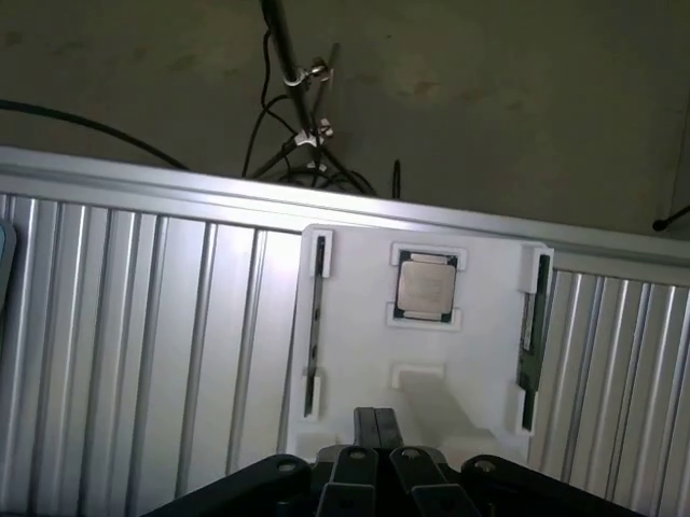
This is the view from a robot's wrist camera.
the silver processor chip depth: 12.8 in
